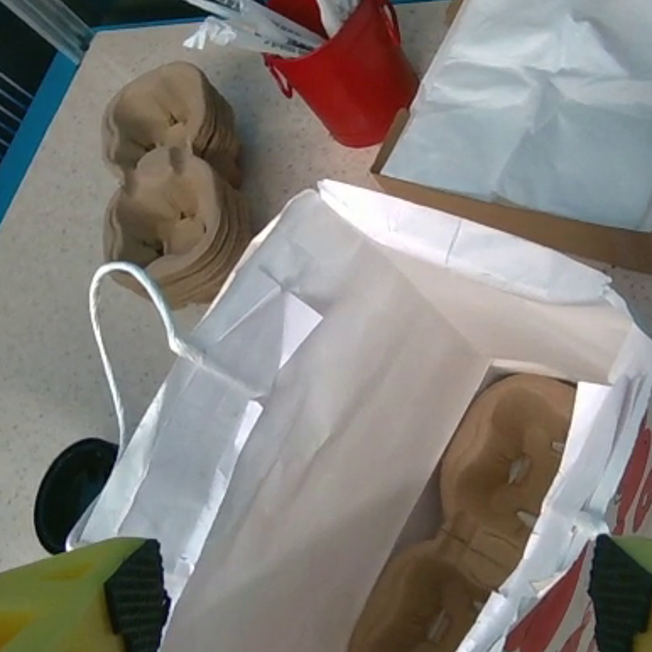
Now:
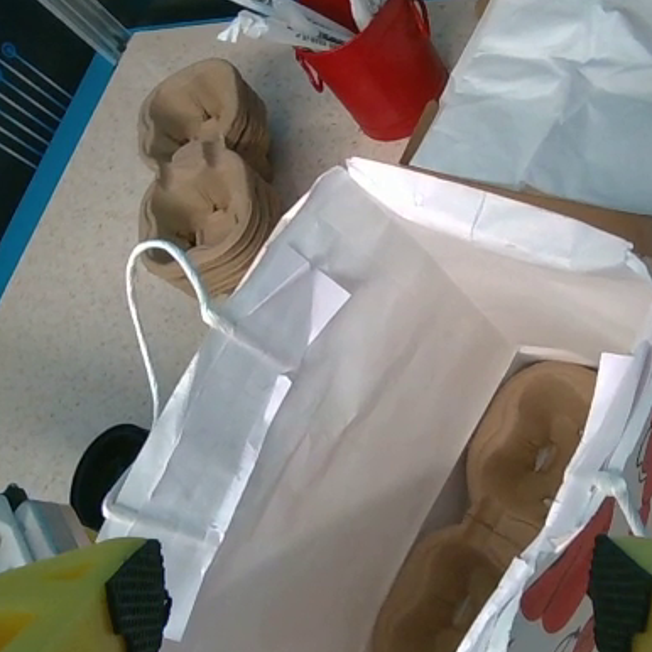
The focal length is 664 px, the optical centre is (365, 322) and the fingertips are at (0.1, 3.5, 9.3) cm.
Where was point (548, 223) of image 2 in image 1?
[524, 253]
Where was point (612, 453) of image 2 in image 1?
[593, 492]
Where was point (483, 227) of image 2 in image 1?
[458, 254]
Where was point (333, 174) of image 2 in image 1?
[305, 197]
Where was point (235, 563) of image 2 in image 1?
[206, 593]
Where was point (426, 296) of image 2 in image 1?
[399, 315]
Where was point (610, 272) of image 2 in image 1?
[588, 304]
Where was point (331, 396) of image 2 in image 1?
[303, 419]
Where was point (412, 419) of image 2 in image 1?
[386, 437]
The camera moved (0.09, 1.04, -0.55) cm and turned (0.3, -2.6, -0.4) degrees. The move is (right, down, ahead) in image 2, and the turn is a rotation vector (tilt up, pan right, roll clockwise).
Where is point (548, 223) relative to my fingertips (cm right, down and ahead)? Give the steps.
Same point in image 1: (524, 253)
Lens distortion: small
Corrected for the turn = (524, 253) rotated by (-0.3, 2.6, 0.4) degrees = (557, 257)
Disparity in y = 257 − 223 = 34 px
Pixels from centre = 257 − 322 = -65 px
Depth = (focal length × move down − pixels from centre × move ahead) ÷ disparity = (664 × 1.04 − (-65) × (-0.55)) ÷ 34 = (690.56 − 35.75) ÷ 34 = 654.81 ÷ 34 = 19.3 cm
Right of the camera = (x − centre x) × depth ÷ focal length = (548 − 365) × 19.3 ÷ 664 = 5.3 cm
Down from the camera = (y − centre y) × depth ÷ focal length = (223 − 322) × 19.3 ÷ 664 = -2.9 cm
From the fingertips = (right, down, depth) − fingertips = (5.3, -2.9, 19.3) − (0.1, 3.5, 9.3) = (5.2, -6.4, 10.0) cm
Between the fingers? no
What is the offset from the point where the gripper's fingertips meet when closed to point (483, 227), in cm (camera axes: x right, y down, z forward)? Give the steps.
Same point in image 1: (458, 254)
Lens distortion: small
Corrected for the turn = (458, 254) rotated by (-0.3, 2.6, 0.4) degrees = (489, 258)
Disparity in y = 258 − 227 = 31 px
Pixels from centre = 258 − 322 = -64 px
Depth = (focal length × move down − pixels from centre × move ahead) ÷ disparity = (664 × 1.04 − (-64) × (-0.55)) ÷ 31 = (690.56 − 35.2) ÷ 31 = 655.36 ÷ 31 = 21.1 cm
Right of the camera = (x − centre x) × depth ÷ focal length = (483 − 365) × 21.1 ÷ 664 = 3.7 cm
Down from the camera = (y − centre y) × depth ÷ focal length = (227 − 322) × 21.1 ÷ 664 = -3.0 cm
From the fingertips = (right, down, depth) − fingertips = (3.7, -3.0, 21.1) − (0.1, 3.5, 9.3) = (3.6, -6.5, 11.8) cm
Between the fingers? no
